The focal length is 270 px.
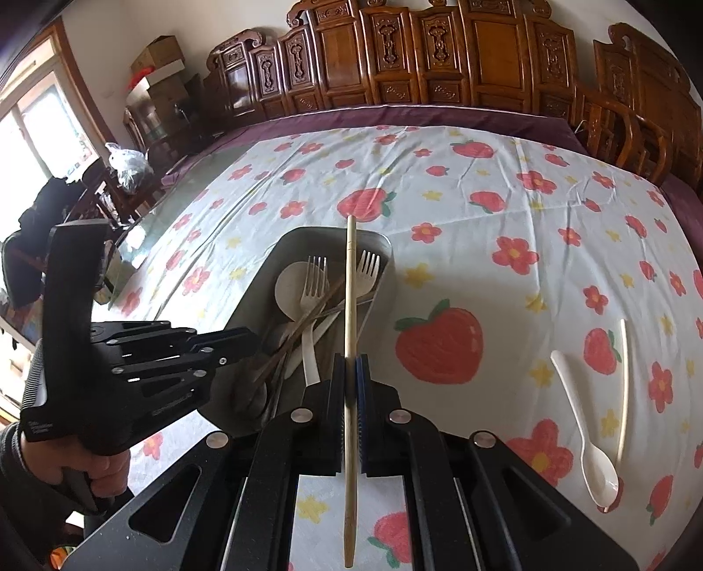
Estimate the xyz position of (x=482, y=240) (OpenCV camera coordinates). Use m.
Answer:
(0.152, -0.065, 0.280)

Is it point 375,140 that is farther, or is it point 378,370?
point 375,140

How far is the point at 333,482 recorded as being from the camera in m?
0.178

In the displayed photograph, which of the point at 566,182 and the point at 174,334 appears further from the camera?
the point at 566,182

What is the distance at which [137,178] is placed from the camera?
3.996 feet

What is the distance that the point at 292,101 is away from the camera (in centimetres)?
114.8

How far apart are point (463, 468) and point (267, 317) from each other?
238 millimetres

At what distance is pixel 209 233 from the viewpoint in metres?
0.433

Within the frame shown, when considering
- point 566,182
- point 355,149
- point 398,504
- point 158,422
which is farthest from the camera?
point 355,149

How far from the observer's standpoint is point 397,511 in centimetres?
15.4

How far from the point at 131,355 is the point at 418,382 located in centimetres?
22.0

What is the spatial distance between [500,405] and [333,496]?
5.95 inches

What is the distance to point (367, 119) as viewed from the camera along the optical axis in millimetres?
868

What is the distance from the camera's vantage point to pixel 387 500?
0.160 m

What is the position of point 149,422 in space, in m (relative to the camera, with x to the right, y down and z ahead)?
(-0.092, 0.058, 0.089)

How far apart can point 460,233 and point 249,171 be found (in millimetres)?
499

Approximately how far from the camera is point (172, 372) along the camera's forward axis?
0.124 meters

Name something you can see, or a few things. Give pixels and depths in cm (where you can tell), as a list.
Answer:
- light bamboo chopstick (350, 307): 15.1 cm
- grey metal tray (263, 286): 26.0 cm
- white spoon (584, 434)
- white cloth (483, 211): 30.7 cm
